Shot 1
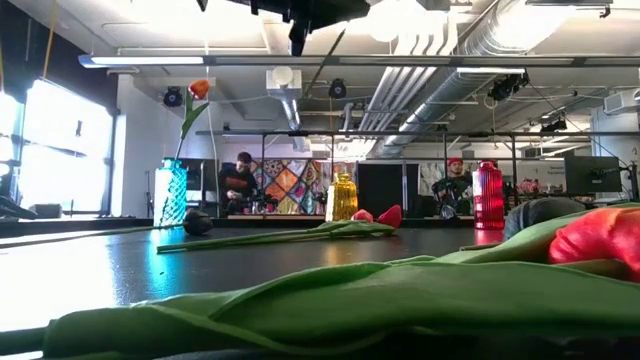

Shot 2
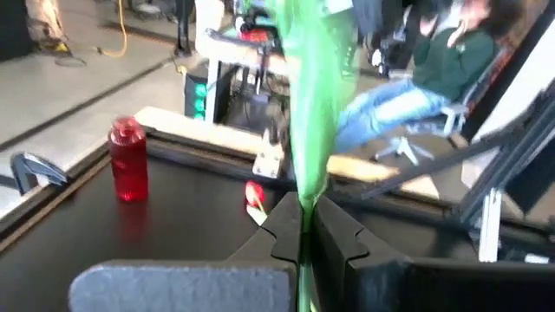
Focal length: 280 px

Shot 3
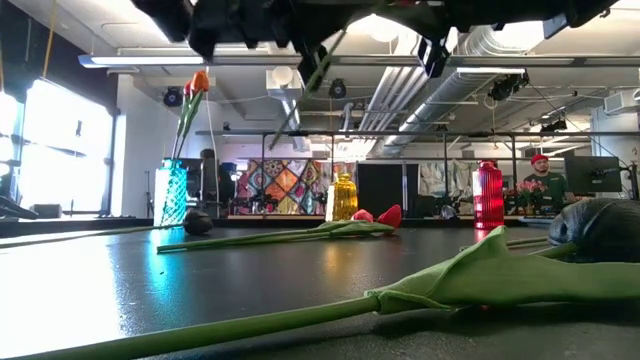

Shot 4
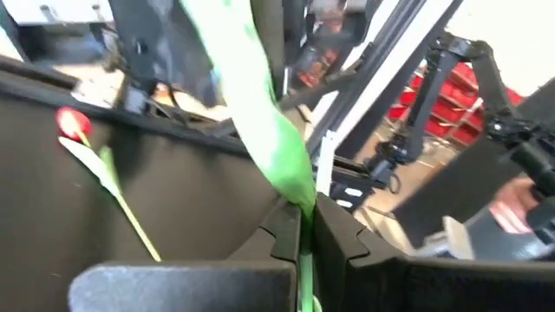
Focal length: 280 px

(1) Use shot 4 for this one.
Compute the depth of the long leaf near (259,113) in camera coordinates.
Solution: 8.9 centimetres
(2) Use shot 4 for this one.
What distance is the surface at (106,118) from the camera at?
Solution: 44.7 centimetres
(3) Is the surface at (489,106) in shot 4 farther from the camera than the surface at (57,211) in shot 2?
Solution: yes
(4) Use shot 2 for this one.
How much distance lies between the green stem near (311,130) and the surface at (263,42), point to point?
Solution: 155.1 centimetres
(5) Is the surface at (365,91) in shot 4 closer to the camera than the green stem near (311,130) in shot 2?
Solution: no
